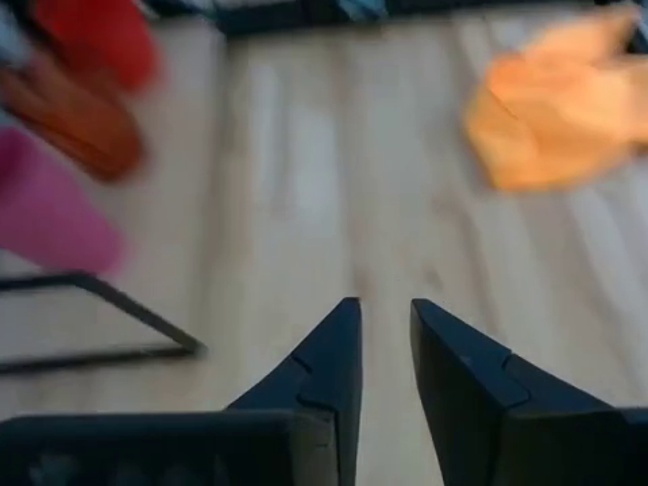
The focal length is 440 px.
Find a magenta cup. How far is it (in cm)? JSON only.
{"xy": [24, 203], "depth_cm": 28.7}
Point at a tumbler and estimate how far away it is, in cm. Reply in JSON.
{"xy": [66, 115], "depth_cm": 37.1}
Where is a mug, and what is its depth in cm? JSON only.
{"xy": [101, 33], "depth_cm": 42.8}
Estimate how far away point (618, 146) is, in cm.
44.3
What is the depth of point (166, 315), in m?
0.37
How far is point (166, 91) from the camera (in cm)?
49.3
